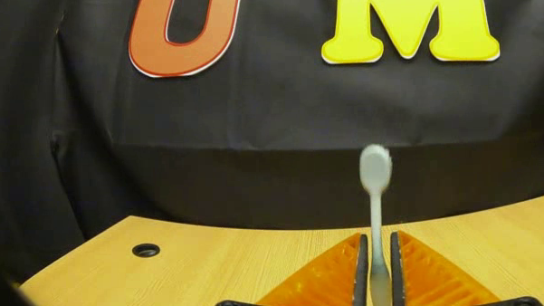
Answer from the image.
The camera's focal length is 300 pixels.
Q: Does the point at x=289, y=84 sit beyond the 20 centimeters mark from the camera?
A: yes
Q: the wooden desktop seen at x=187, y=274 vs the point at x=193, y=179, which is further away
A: the point at x=193, y=179
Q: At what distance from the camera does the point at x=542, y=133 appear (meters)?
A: 0.352 meters
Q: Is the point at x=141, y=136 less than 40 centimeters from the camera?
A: no
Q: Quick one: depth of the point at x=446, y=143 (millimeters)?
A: 406 millimeters
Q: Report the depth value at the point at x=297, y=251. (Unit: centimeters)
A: 42.8 centimeters
